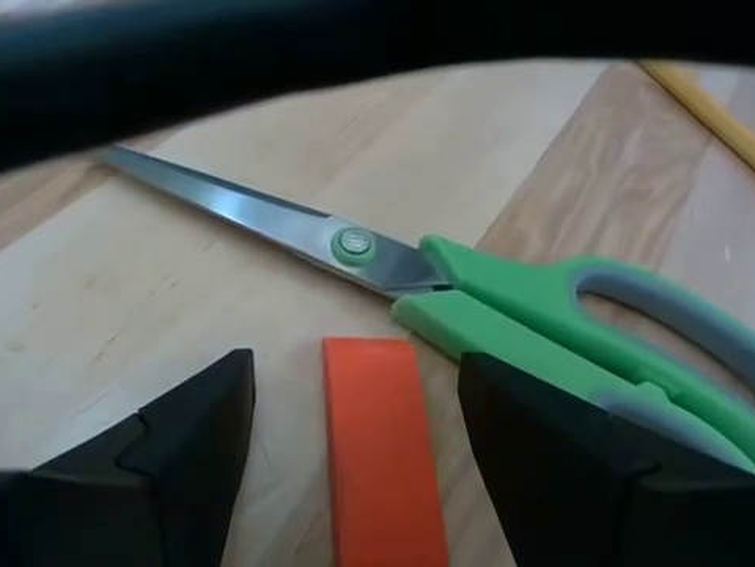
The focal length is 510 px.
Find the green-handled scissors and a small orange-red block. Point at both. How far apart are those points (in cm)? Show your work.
Green-handled scissors: pixel (546, 317), depth ≈ 11.3 cm
Small orange-red block: pixel (381, 449), depth ≈ 9.5 cm
Offset across the image ≈ 4.6 cm
Depth offset = 11.3 − 9.5 = 1.8 cm
Distance = √(offset across the image² + depth offset²) = √(4.6² + 1.8²) = 4.9 cm
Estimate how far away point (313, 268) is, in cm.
11.9
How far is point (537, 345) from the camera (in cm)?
10.8
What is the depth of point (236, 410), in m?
0.089
